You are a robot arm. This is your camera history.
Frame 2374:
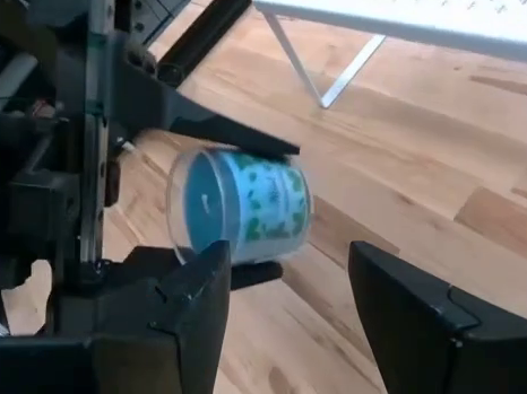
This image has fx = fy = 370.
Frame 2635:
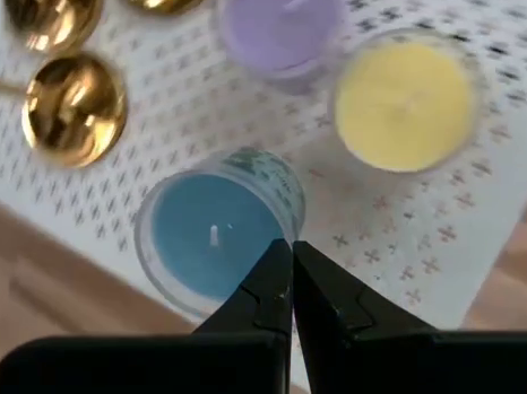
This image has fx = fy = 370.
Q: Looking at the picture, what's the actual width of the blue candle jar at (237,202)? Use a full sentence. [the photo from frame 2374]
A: The blue candle jar at (237,202) is roughly 43 millimeters across.
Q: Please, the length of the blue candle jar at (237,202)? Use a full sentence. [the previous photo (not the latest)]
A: Tip to tip, the blue candle jar at (237,202) measures about 63 millimeters.
